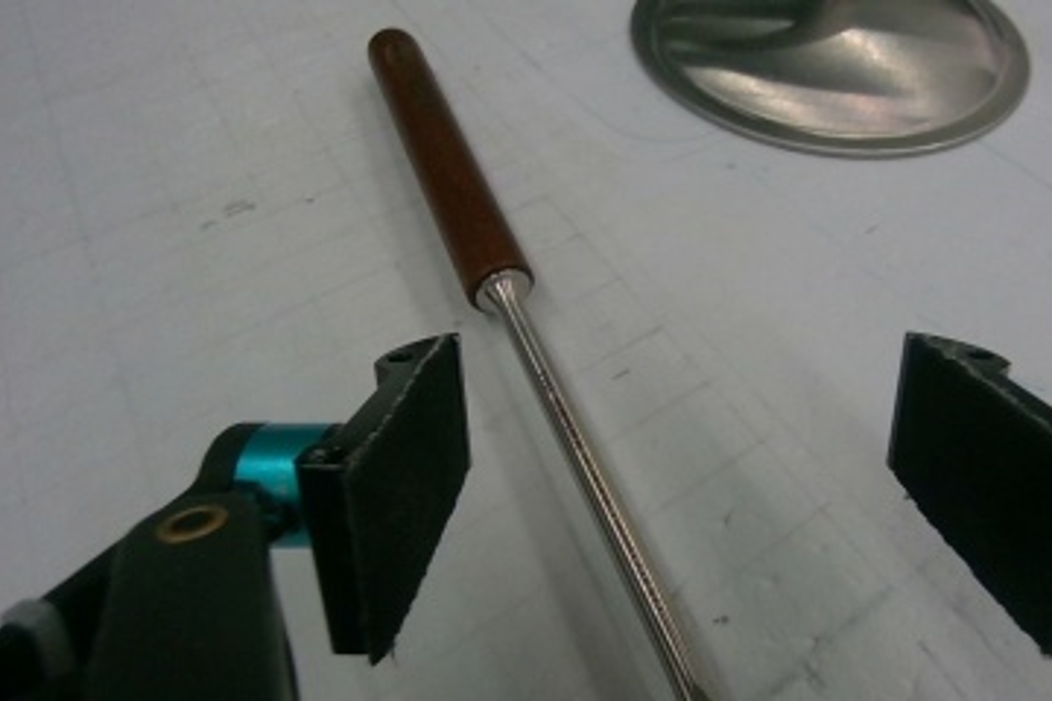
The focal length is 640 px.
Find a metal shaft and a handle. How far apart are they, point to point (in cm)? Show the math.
Metal shaft: pixel (504, 284), depth ≈ 15.1 cm
Handle: pixel (477, 238), depth ≈ 15.3 cm
Gap across the image ≈ 1.3 cm
Depth gap = 15.3 − 15.1 = 0.2 cm
Distance = √(gap across the image² + depth gap²) = √(1.3² + 0.2²) = 1.3 cm
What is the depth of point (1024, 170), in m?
0.20
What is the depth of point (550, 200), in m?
0.19
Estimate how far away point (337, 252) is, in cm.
17.7
